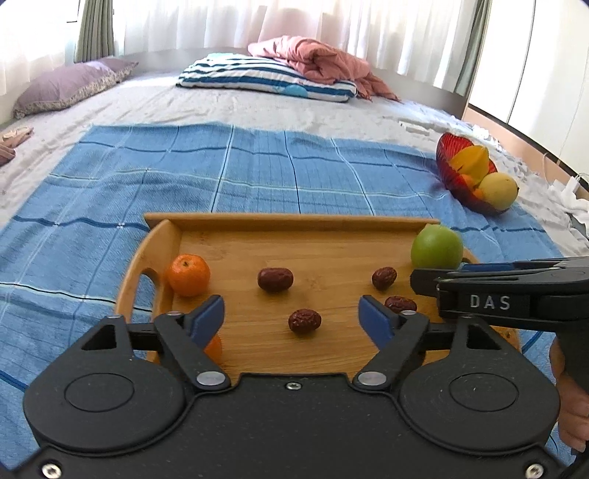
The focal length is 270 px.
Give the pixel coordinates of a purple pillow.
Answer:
(70, 87)

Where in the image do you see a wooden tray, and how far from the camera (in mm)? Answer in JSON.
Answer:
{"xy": [295, 223], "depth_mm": 303}

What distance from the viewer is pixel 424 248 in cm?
26.5

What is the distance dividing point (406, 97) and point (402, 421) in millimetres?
1835

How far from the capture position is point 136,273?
19.2 cm

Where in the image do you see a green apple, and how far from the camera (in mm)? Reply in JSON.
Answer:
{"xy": [437, 246], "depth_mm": 256}

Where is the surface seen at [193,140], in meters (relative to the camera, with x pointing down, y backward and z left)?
(-0.167, -0.457, 0.181)

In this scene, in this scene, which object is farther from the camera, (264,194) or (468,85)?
(468,85)

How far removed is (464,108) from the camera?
1423 millimetres

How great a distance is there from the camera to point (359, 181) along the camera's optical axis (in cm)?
44.0

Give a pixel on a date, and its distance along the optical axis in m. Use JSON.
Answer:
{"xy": [304, 321], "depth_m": 0.205}

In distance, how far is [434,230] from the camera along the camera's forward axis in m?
0.263

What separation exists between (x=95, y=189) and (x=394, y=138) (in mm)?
707

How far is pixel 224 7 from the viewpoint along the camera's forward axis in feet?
3.484

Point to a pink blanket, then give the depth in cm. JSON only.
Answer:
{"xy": [317, 59], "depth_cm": 89.5}

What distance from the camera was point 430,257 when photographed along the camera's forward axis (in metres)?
0.259

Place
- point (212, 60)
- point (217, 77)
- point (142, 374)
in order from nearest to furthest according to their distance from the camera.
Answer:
point (142, 374) < point (217, 77) < point (212, 60)

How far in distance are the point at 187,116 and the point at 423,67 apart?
151.6cm

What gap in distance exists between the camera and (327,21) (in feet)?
3.929

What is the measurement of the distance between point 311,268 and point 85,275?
0.230m

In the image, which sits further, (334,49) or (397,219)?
(334,49)

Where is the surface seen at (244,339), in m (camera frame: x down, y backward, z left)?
(0.083, -0.200, 0.038)

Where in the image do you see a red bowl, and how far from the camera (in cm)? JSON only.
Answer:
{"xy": [447, 166], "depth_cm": 46.7}
